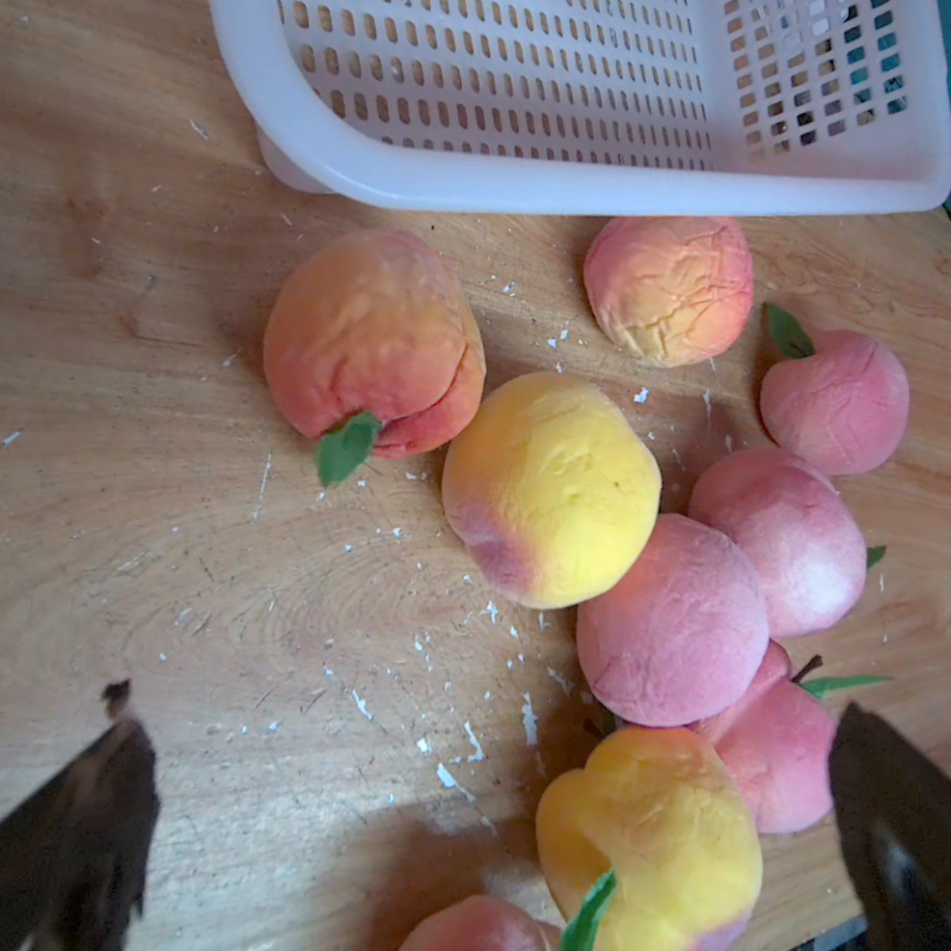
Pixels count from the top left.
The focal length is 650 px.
(1) Compared to the white basket at (532, 19), is the green leaf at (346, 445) more to the left or to the right in this photo?
Solution: Left
(2) Seen in the photo, is the pink peach at (674, 634) positioned left or right of the green leaf?
Solution: Right
(3) Is the yellow peach at (552, 473) within the 55 millimetres mark from the gripper's fingertips when measured in a straight line?
Solution: No
(4) In the wrist camera image, which vertical direction is the white basket at (532, 19) from the green leaf? Reply with down or up.
Solution: Up
(5) Does moving the gripper forward 600 millimetres result in the fingertips stopping short of the white basket at (532, 19)?
Solution: No
(6) With the white basket at (532, 19) as the fixed target, is the pink peach at (674, 634) moved down or up in the image?
Solution: Up
(7) Along the camera's depth axis, is the green leaf farther or closer than the white basket at (532, 19)?
Solution: Closer
